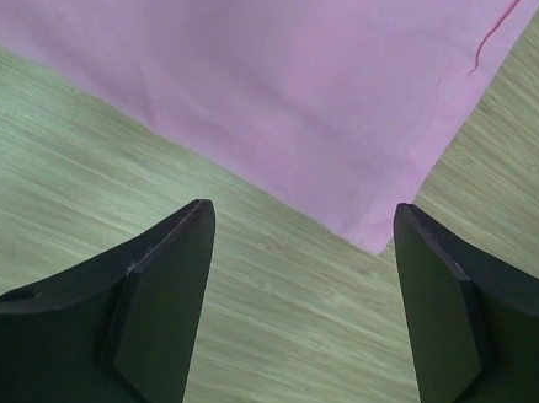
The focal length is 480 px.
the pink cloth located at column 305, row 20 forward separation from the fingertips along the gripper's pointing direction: 0.126m
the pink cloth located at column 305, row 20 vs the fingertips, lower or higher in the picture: higher
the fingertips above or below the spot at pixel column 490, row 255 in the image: above
